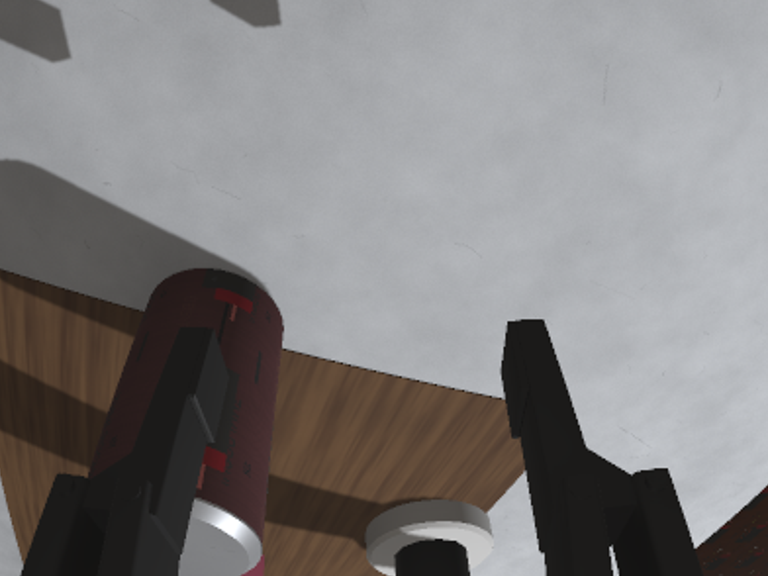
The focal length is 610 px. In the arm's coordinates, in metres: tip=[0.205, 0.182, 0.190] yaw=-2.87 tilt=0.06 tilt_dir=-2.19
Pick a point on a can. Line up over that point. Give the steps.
Can: at (243, 418)
Spot straight below the gripper: (357, 149)
Offset right in the image: about -0.046 m
Offset up in the image: about -0.063 m
Image right, in the arm's axes = (cos(yaw), sin(yaw)) = (cos(-2.87), sin(-2.87)) = (-0.963, -0.268)
Image up, in the arm's axes = (-sin(yaw), cos(yaw)) = (0.268, -0.963)
Move = offset right * image right + offset up * image up = -0.046 * (-0.963, -0.268) + (-0.063) * (0.268, -0.963) = (0.027, 0.073) m
Target = tip + move = (0.205, 0.182) + (0.027, 0.073) = (0.232, 0.255) m
Distance to move = sqrt(0.027^2 + 0.073^2) = 0.078 m
Lined up to begin with (within 0.02 m)? 0.078 >= 0.02, so no
